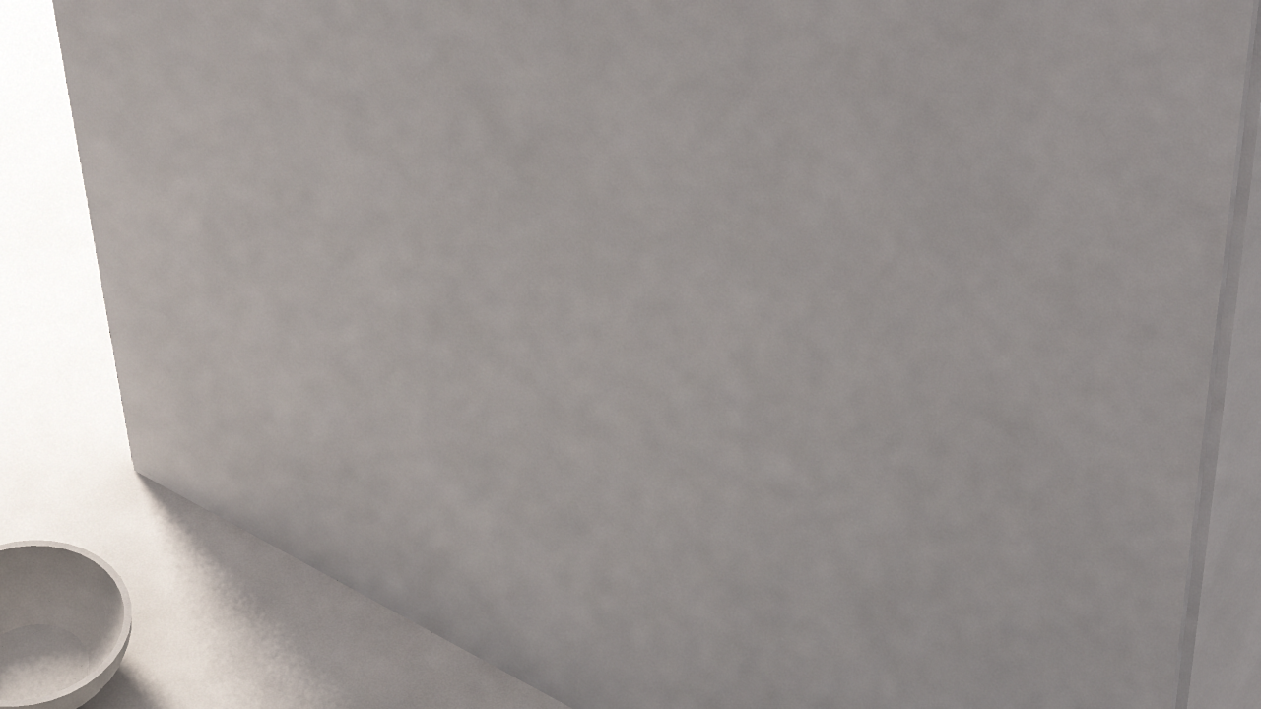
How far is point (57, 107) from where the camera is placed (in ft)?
5.88

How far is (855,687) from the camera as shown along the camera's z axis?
1.41m

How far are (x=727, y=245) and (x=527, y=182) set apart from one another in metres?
0.08

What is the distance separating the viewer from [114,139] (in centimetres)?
148.3

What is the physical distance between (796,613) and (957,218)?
236 mm

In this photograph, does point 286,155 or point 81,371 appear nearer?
point 286,155

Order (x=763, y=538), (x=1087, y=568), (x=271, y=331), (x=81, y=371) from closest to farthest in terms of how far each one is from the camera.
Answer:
(x=1087, y=568)
(x=763, y=538)
(x=271, y=331)
(x=81, y=371)

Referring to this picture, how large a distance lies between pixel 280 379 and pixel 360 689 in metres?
0.13

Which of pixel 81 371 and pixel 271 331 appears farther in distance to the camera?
pixel 81 371

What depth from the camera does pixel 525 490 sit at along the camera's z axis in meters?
1.46

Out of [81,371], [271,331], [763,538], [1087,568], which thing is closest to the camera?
[1087,568]

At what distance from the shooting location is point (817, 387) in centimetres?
131.4

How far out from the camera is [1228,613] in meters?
1.30

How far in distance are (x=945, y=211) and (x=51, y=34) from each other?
2.361 ft

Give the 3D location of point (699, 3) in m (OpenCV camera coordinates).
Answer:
(0.022, -0.110, 1.227)

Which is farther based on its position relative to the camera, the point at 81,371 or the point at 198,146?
the point at 81,371

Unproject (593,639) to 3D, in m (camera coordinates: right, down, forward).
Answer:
(-0.014, 0.109, 1.499)

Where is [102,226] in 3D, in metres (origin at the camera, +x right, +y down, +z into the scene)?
(-0.206, -0.050, 1.528)

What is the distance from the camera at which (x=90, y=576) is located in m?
1.56

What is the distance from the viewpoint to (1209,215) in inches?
45.16

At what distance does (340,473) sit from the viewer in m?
1.54

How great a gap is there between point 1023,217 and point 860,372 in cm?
11.7

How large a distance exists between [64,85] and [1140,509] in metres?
0.72
